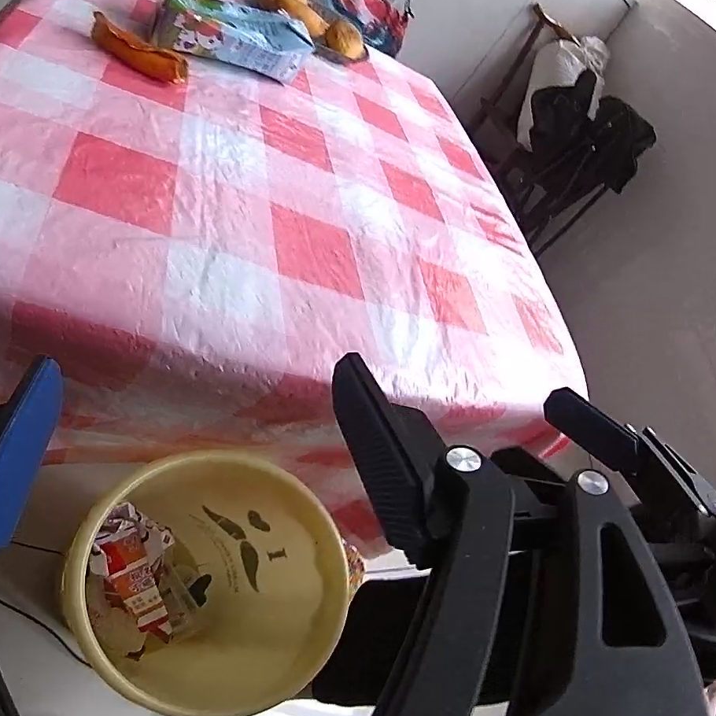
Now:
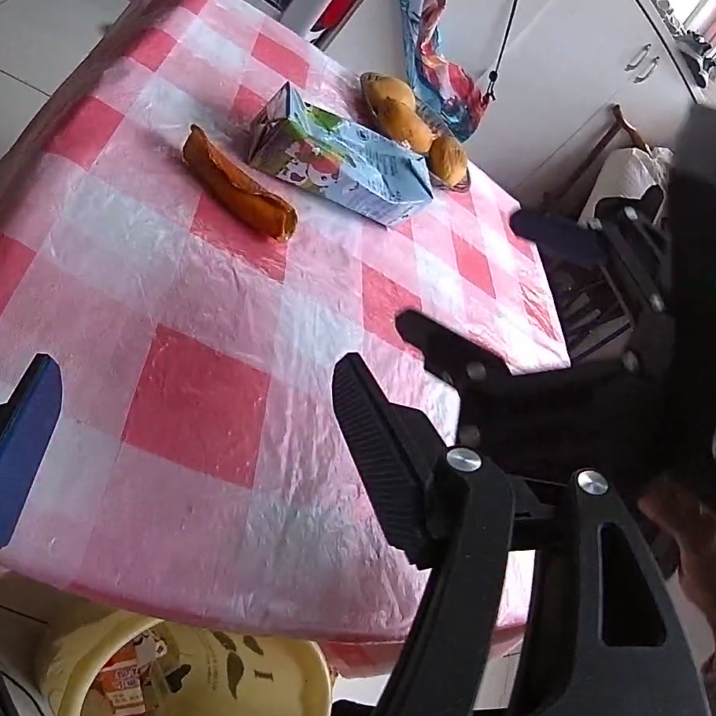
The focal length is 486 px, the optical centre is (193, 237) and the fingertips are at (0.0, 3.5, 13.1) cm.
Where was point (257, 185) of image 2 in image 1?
[151, 46]
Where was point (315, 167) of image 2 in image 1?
[201, 33]
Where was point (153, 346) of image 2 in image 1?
[75, 144]
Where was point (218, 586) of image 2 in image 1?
[147, 305]
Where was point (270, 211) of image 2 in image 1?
[164, 61]
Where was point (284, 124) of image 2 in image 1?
[168, 2]
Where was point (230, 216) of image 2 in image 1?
[133, 72]
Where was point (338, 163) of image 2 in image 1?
[219, 26]
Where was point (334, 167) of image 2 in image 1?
[217, 30]
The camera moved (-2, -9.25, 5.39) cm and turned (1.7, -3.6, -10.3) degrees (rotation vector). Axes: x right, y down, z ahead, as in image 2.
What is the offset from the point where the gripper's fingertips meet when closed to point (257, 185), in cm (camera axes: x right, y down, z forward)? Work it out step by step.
In image 1: (151, 46)
Lens distortion: too large to triangulate
Depth by eye ≈ 25.8 cm
Right of the camera = (x − centre x) × depth ÷ focal length = (257 − 193) × 25.8 ÷ 486 = 3.4 cm
Down from the camera = (y − centre y) × depth ÷ focal length = (185 − 237) × 25.8 ÷ 486 = -2.8 cm
From the fingertips = (right, down, depth) − fingertips = (3.4, -2.8, 25.8) − (0.0, 3.5, 13.1) = (3.4, -6.3, 12.7) cm
Between the fingers? no
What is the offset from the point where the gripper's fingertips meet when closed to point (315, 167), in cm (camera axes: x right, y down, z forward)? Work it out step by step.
In image 1: (201, 33)
Lens distortion: too large to triangulate
Depth by eye ≈ 28.3 cm
Right of the camera ≈ 7.3 cm
Down from the camera ≈ -4.2 cm
From the fingertips = (right, down, depth) − fingertips = (7.3, -4.2, 28.3) − (0.0, 3.5, 13.1) = (7.3, -7.7, 15.2) cm
Between the fingers? no
